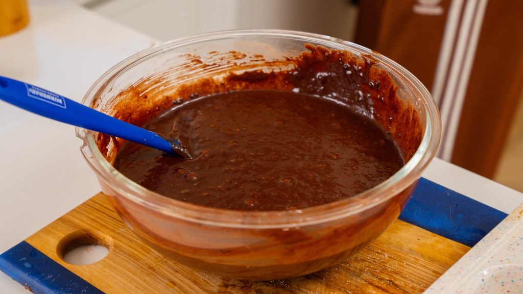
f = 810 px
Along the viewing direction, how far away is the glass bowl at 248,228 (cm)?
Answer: approx. 51.6 cm
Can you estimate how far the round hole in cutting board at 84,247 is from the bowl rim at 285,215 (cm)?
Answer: approx. 20.1 cm
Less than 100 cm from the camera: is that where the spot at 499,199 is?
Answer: yes
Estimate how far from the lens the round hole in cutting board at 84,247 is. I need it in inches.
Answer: approx. 25.1 in
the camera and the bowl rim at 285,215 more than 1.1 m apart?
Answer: no
